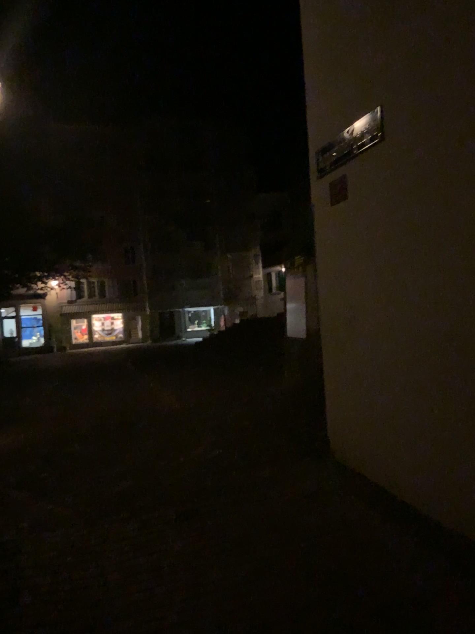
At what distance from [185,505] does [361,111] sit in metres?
2.97

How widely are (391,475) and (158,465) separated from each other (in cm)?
225

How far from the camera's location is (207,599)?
2693mm

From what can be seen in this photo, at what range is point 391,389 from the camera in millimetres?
3309

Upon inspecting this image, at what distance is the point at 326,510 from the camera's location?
3.56 meters

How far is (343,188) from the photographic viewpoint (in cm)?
370

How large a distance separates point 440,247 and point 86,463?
3.75 metres

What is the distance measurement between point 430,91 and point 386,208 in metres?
0.70

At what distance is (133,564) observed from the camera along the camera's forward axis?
3.09 meters

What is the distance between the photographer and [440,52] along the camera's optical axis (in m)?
2.66

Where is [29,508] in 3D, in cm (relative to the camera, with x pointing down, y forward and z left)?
(149, 399, 156)

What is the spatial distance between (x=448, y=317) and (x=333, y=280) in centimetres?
121

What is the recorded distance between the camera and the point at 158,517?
369 cm

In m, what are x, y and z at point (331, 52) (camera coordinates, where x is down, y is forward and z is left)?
(-1.82, 3.74, -0.67)

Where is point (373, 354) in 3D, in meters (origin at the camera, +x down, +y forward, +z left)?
(0.29, 3.48, -0.90)

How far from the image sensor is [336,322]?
12.8 ft

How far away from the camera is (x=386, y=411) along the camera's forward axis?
11.1 ft
